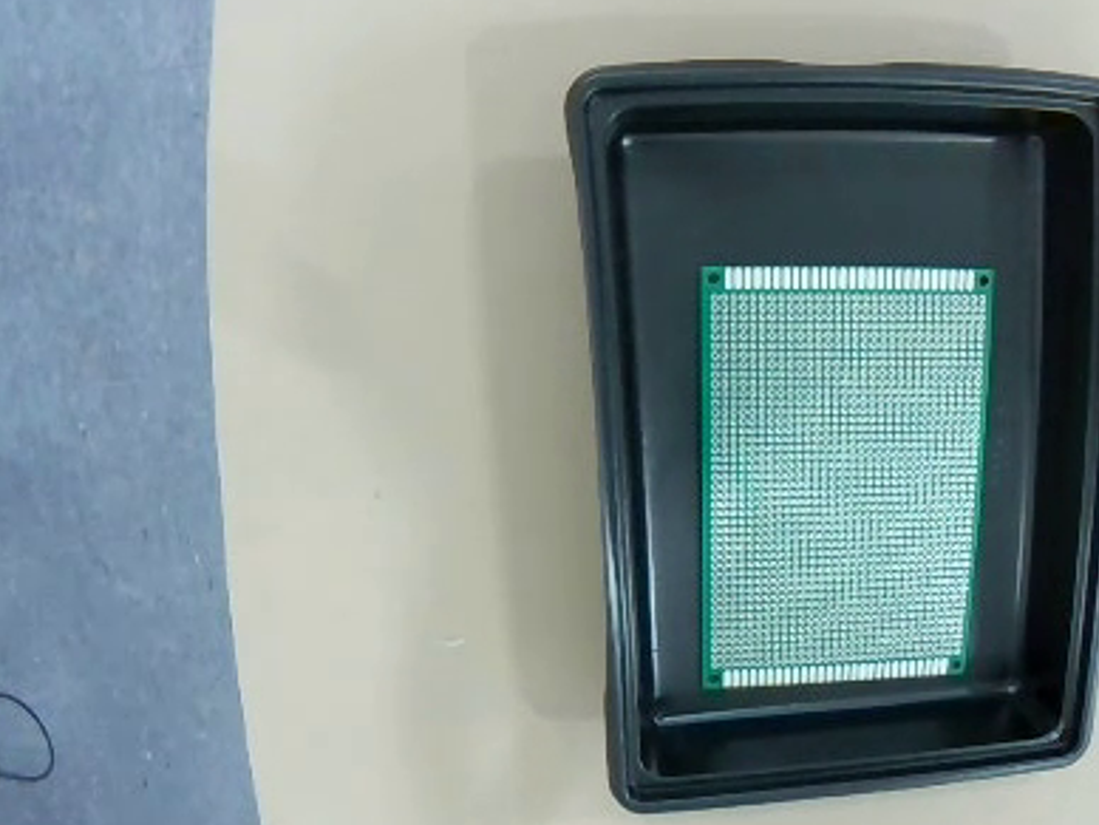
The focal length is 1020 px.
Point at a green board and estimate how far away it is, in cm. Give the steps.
Pixel: (845, 372)
Edge pixels: (703, 476), (981, 476)
Apparent size = 981 − 703 = 278 px
Physical size ≈ 7.8 cm
Distance = focal length × physical size ÷ apparent size = 1020 × 7.8 ÷ 278 = 28.6 cm
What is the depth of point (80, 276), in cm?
104.5
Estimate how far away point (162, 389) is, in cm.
110.3
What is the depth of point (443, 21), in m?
0.229
